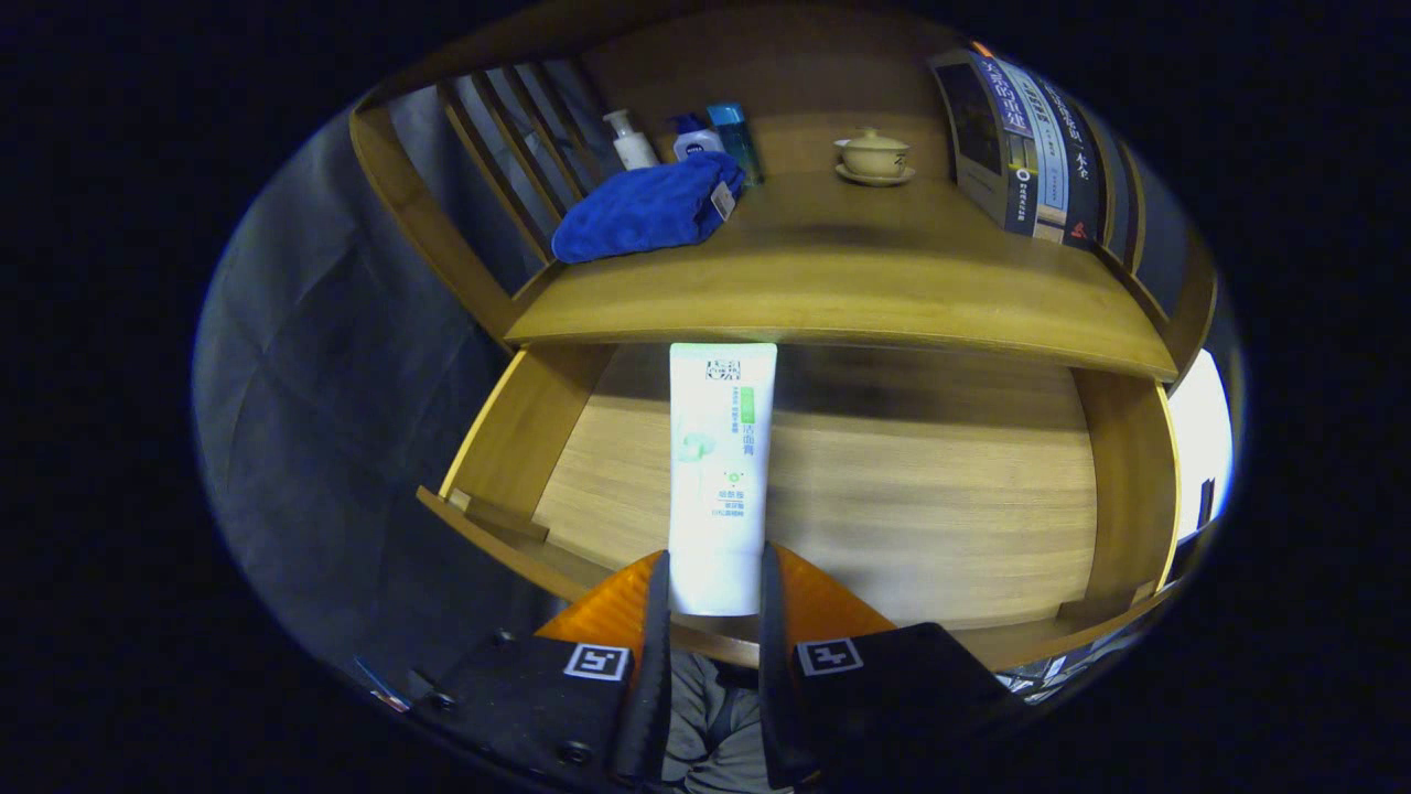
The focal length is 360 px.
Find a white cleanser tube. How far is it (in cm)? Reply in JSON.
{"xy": [721, 462], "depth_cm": 13.1}
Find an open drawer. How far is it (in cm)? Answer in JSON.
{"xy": [938, 517], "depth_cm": 22.6}
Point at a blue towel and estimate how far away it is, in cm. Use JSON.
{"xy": [645, 210], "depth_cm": 27.3}
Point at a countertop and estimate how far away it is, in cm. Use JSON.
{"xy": [837, 287], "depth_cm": 21.2}
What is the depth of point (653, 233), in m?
0.270
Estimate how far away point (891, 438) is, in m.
0.273
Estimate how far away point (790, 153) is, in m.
0.357
